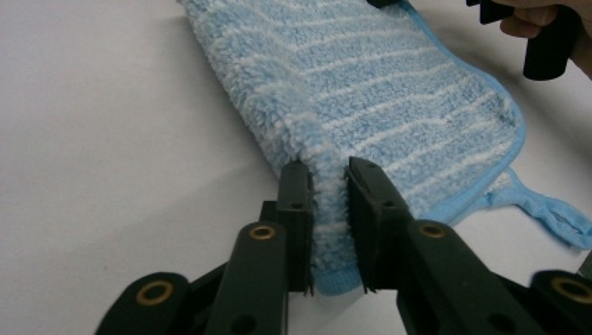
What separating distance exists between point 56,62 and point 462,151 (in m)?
0.193

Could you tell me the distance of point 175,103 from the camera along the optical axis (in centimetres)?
12.7

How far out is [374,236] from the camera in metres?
0.074

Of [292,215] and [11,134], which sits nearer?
[292,215]

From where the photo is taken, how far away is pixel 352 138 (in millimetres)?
128

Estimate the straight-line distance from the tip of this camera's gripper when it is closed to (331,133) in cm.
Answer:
2.5

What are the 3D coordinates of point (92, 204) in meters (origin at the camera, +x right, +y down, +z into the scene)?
(-0.067, 0.012, 0.099)

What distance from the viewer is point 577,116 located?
0.230 meters

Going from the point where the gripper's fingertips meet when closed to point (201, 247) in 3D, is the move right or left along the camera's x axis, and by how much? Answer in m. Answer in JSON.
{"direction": "left", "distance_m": 0.042}

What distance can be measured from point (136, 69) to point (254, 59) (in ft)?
0.183

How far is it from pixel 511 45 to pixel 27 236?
1.122ft

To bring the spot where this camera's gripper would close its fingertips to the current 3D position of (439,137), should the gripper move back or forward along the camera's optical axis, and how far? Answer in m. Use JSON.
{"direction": "forward", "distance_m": 0.047}

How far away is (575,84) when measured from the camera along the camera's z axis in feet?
0.846

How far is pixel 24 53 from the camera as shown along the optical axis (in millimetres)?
118

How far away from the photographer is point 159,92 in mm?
128

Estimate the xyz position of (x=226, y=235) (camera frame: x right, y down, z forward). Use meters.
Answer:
(-0.025, 0.024, 0.107)

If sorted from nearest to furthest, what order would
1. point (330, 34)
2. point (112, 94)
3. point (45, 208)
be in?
1. point (45, 208)
2. point (112, 94)
3. point (330, 34)

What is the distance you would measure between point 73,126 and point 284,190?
0.086m

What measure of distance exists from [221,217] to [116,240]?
0.110 feet

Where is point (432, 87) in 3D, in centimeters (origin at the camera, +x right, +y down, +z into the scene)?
(8.1, -4.8, 18.1)

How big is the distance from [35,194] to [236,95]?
0.071 metres

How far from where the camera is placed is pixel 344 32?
178 mm

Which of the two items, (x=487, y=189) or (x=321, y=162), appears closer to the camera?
(x=321, y=162)

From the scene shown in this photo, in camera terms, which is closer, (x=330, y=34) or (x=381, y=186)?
(x=381, y=186)

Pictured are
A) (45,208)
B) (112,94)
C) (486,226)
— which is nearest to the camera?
(45,208)

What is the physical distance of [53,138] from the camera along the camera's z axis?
4.14 inches

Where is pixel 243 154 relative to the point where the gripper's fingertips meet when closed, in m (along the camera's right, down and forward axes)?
(-0.031, -0.013, 0.012)
